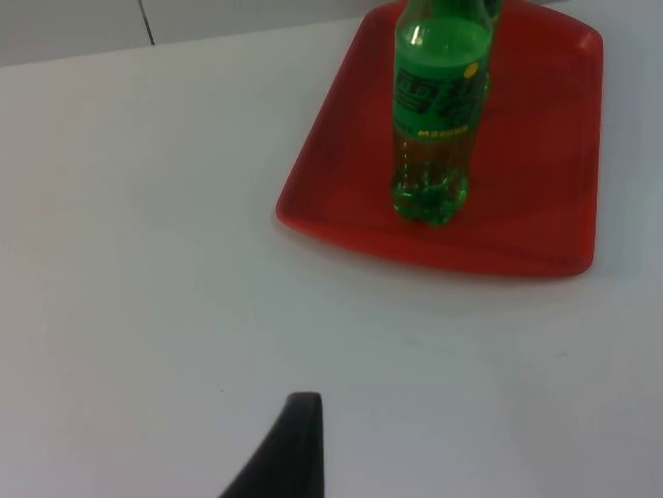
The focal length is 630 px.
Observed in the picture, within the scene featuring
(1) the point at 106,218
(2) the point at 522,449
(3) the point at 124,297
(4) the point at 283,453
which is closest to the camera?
(4) the point at 283,453

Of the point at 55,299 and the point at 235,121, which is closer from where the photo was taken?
the point at 55,299

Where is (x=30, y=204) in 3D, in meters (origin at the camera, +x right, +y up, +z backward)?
(-0.268, 0.049, -0.563)

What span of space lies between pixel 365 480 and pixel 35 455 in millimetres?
213

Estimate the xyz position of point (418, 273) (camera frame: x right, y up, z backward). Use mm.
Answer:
(65, -10, -497)

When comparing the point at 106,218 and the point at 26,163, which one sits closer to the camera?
the point at 106,218

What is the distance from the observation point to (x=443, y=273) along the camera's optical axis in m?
0.496

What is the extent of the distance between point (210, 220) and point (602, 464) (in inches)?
13.67

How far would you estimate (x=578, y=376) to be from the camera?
0.435m

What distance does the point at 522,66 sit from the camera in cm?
65.9

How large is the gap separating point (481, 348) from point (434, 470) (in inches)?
3.82

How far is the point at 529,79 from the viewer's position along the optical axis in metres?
0.644

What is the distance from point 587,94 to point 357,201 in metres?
0.260

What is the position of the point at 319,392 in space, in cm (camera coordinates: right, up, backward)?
(-1.1, -9.0, -43.4)

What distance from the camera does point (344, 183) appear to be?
0.559m

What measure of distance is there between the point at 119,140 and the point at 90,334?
224mm

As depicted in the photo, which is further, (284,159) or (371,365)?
(284,159)

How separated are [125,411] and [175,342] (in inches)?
2.31

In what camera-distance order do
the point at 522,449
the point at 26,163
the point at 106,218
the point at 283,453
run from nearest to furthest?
the point at 283,453, the point at 522,449, the point at 106,218, the point at 26,163

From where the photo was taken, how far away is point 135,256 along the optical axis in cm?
52.0

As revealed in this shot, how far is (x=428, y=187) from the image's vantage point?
49.5cm

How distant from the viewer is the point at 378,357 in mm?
450

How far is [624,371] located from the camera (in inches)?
17.14
